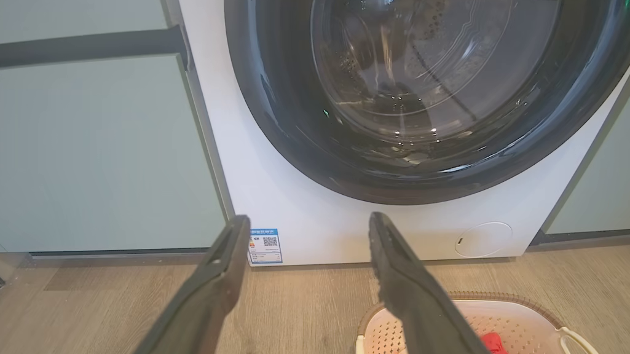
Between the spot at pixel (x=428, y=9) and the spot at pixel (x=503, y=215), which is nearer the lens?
the spot at pixel (x=428, y=9)
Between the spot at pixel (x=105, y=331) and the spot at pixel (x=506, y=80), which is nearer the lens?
the spot at pixel (x=506, y=80)
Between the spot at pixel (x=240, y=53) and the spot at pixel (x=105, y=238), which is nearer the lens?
the spot at pixel (x=240, y=53)
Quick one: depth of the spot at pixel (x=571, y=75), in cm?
approx. 37.2 cm
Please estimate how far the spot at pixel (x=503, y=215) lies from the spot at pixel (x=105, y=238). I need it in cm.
approx. 78.2 cm
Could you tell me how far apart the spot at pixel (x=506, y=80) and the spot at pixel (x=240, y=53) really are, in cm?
approx. 35.3 cm
